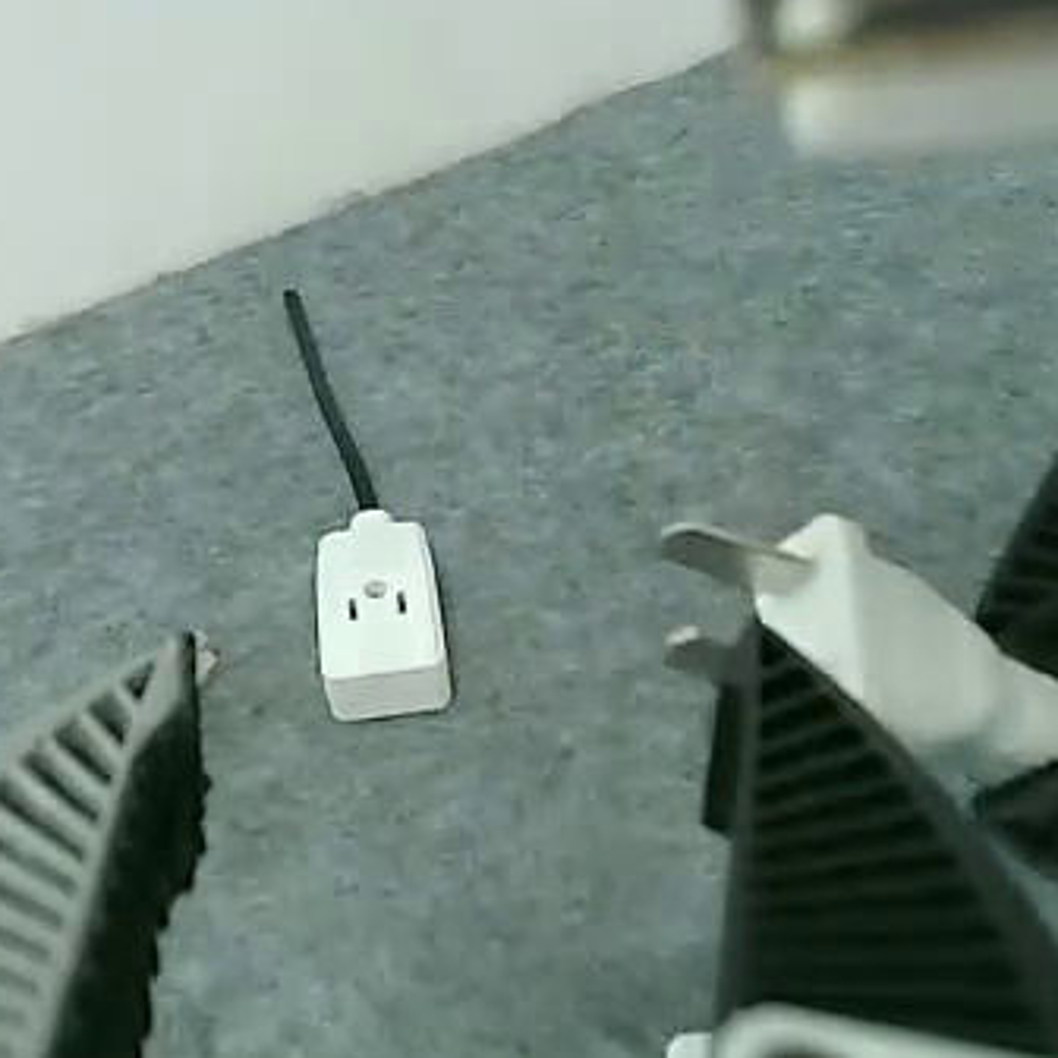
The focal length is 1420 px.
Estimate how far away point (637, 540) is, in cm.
37.3
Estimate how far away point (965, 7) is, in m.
0.063
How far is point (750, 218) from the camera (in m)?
0.474
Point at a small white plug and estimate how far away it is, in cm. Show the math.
Position in the image: (382, 659)
Opposite edges: (320, 621), (439, 605)
Apparent span = sqrt((439 - 320)^2 + (621 - 605)^2) = 120 px
Actual span ≈ 2.9 cm
Depth = focal length * actual span / apparent span = 1420 * 2.9 / 120 = 34.3 cm
